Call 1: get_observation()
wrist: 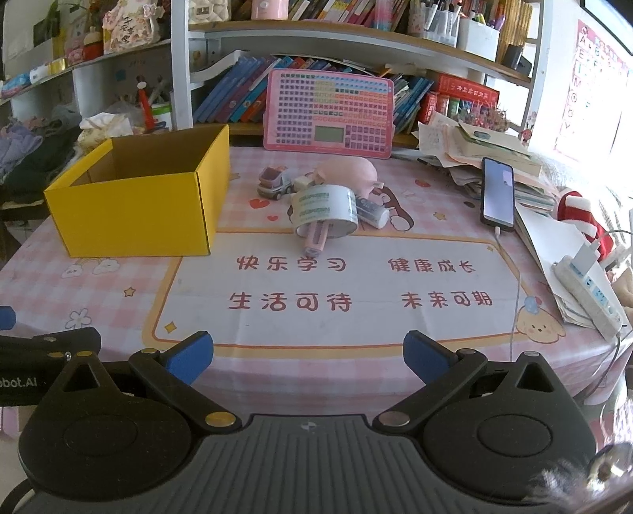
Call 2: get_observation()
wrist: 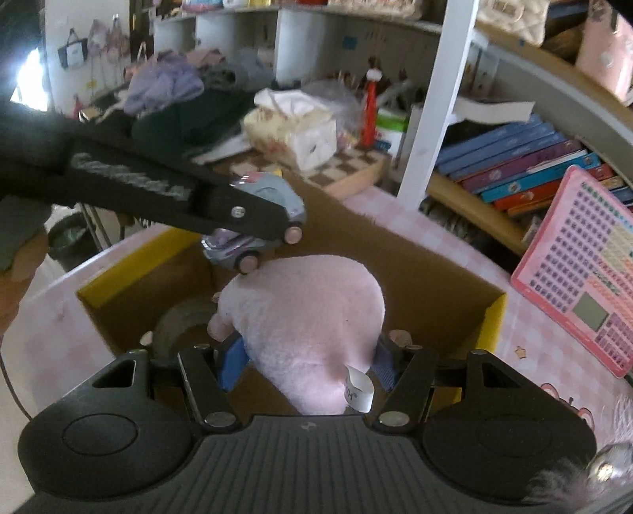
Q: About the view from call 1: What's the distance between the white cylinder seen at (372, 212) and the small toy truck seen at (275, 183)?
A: 0.166 metres.
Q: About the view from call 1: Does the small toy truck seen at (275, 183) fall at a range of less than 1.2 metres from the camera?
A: Yes.
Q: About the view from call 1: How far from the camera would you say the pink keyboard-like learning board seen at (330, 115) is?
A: 0.658 metres.
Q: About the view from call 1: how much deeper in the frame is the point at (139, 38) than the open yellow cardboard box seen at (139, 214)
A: 0.170 metres.
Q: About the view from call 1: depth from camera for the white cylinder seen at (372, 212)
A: 0.433 metres.
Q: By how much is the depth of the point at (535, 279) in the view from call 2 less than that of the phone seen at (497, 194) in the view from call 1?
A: 0.135 metres.
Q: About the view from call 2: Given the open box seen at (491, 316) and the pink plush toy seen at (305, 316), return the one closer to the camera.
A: The pink plush toy.
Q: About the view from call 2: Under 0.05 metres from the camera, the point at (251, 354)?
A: No.
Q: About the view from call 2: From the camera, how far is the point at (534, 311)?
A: 0.341 metres.
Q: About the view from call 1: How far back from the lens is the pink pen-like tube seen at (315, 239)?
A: 0.383 metres.
